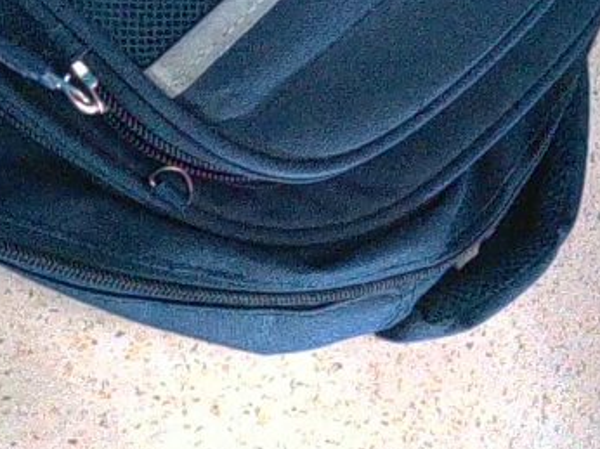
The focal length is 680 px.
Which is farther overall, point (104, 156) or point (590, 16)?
point (590, 16)

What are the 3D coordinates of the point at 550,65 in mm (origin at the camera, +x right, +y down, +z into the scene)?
(84, -54, 225)

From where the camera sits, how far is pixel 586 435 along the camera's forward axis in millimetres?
349

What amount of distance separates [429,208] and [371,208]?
23 mm

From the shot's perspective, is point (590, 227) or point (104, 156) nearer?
point (104, 156)

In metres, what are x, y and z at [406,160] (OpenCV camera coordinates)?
(0.032, -0.019, 0.202)

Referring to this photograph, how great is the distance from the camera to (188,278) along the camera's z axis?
0.189 meters

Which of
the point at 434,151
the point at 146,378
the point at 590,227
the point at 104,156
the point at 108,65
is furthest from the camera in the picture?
the point at 590,227

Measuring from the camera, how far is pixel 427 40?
19.1 cm

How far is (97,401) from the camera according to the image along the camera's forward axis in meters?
0.235

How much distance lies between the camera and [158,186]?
177mm

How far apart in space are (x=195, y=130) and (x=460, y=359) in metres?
0.198

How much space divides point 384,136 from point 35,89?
0.094 metres

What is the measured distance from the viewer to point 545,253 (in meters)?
0.265

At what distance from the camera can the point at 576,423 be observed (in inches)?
13.61

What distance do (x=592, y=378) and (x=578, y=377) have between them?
1.0cm

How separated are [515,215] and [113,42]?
0.180m

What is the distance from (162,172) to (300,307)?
0.063m

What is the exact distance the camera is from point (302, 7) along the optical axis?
0.168 m

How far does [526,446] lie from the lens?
1.080ft

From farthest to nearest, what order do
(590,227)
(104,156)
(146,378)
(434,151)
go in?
1. (590,227)
2. (146,378)
3. (434,151)
4. (104,156)

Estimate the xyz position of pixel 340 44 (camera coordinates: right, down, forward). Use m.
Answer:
(0.011, -0.048, 0.177)

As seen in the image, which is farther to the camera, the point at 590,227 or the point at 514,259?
the point at 590,227
